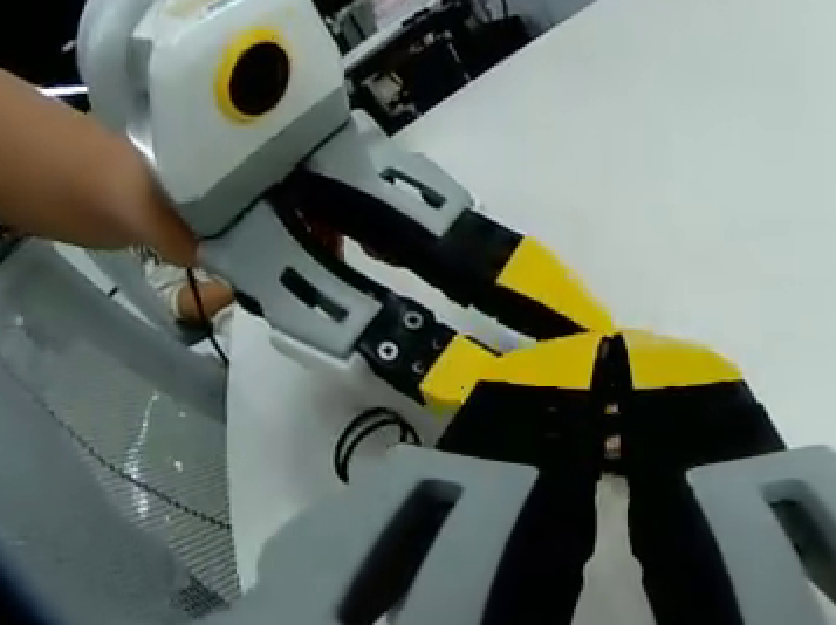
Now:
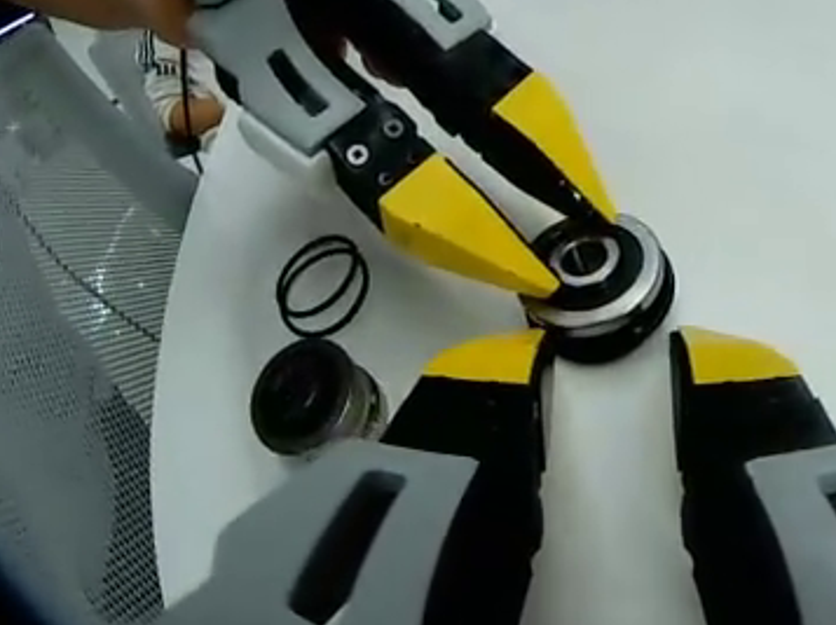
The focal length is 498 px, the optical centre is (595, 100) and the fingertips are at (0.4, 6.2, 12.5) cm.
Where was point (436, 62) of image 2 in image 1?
[433, 249]
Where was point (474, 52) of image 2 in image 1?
[465, 233]
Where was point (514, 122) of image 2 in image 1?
[518, 289]
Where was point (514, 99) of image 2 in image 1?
[513, 267]
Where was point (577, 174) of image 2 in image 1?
[584, 319]
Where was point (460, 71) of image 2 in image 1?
[457, 254]
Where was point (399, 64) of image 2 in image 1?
[397, 250]
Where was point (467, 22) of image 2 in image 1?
[451, 205]
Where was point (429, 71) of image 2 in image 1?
[429, 258]
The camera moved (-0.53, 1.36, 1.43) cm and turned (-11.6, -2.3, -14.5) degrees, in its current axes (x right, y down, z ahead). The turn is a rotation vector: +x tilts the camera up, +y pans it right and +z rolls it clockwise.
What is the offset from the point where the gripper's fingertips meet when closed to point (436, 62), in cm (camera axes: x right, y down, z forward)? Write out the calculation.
Same point in image 1: (433, 249)
Lens distortion: too large to triangulate
Depth by eye ≈ 14.0 cm
Right of the camera = (x − centre x) × depth / focal length = (436 − 595) × 14.0 / 498 = -4.5 cm
Down from the camera = (y − centre y) × depth / focal length = (62 − 100) × 14.0 / 498 = -1.1 cm
Offset = (right, down, depth) − fingertips = (-4.5, -1.1, 14.0) − (0.4, 6.2, 12.5) = (-4.9, -7.3, 1.5) cm
Between the fingers? no
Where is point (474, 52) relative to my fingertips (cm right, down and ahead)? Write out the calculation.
Same point in image 1: (465, 233)
Lens distortion: too large to triangulate
Depth by eye ≈ 14.4 cm
Right of the camera = (x − centre x) × depth / focal length = (474 − 595) × 14.4 / 498 = -3.5 cm
Down from the camera = (y − centre y) × depth / focal length = (52 − 100) × 14.4 / 498 = -1.4 cm
Offset = (right, down, depth) − fingertips = (-3.5, -1.4, 14.4) − (0.4, 6.2, 12.5) = (-3.9, -7.6, 1.9) cm
Between the fingers? no
